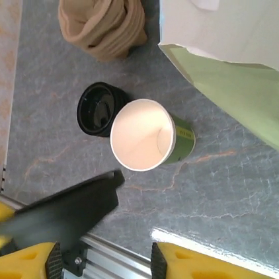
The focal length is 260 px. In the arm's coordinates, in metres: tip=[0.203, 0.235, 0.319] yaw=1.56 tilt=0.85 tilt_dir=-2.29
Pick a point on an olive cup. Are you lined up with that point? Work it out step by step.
Olive cup: pixel (145, 135)
Going straight down, the gripper lands at: (263, 194)
Error right in the picture ≈ -0.146 m
Error up in the picture ≈ 0.085 m
Picture right, in the arm's axes = (cos(yaw), sin(yaw)) = (cos(1.56), sin(1.56)) = (0.011, 1.000)
Picture up, in the arm's axes = (-sin(yaw), cos(yaw)) = (-1.000, 0.011)
Move = error right · picture right + error up · picture up = -0.146 · (0.011, 1.000) + 0.085 · (-1.000, 0.011) = (-0.087, -0.145) m
New position = tip + move = (0.203, 0.235) + (-0.087, -0.145) = (0.116, 0.090) m
Distance to move = √((-0.087)² + (-0.145)²) = 0.169 m
Lined up (within 0.02 m)? 0.169 ≥ 0.02, so no
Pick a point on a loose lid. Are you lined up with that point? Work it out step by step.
Loose lid: pixel (98, 108)
Going straight down, the gripper lands at: (263, 194)
Error right in the picture ≈ -0.236 m
Error up in the picture ≈ 0.138 m
Picture right, in the arm's axes = (cos(yaw), sin(yaw)) = (cos(1.56), sin(1.56)) = (0.011, 1.000)
Picture up, in the arm's axes = (-sin(yaw), cos(yaw)) = (-1.000, 0.011)
Move = error right · picture right + error up · picture up = -0.236 · (0.011, 1.000) + 0.138 · (-1.000, 0.011) = (-0.141, -0.234) m
New position = tip + move = (0.203, 0.235) + (-0.141, -0.234) = (0.062, 0.001) m
Distance to move = √((-0.141)² + (-0.234)²) = 0.273 m
Lined up (within 0.02 m)? 0.273 ≥ 0.02, so no
